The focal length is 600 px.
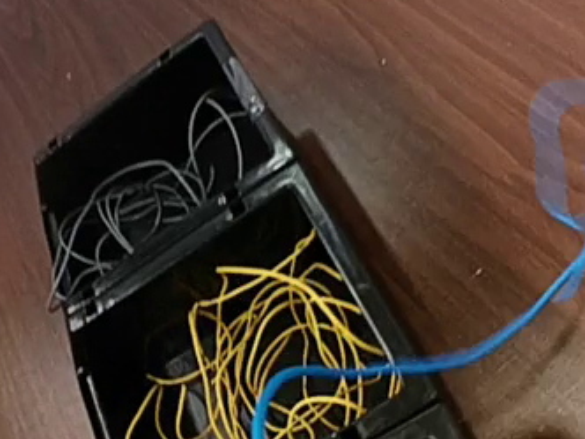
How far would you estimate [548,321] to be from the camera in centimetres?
26.5

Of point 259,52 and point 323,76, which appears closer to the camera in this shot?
point 323,76

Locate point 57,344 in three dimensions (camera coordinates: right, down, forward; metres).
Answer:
(-0.161, 0.088, 0.384)

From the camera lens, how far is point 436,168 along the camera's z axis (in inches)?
12.62

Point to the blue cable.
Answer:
(432, 364)

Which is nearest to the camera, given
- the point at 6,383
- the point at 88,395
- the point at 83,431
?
the point at 88,395

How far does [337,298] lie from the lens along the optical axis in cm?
28.7

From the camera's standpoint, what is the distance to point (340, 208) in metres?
0.336

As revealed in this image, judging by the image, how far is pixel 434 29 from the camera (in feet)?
1.170

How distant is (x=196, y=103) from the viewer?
35.2 centimetres

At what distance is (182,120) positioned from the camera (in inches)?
14.20

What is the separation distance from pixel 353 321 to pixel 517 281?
83 mm

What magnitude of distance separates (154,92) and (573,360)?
26.8 centimetres

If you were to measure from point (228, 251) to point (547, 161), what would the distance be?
17.0 centimetres

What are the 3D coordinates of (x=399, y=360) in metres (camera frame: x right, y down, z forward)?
(0.039, 0.051, 0.211)

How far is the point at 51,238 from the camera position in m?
0.362

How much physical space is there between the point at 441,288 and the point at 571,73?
0.143m
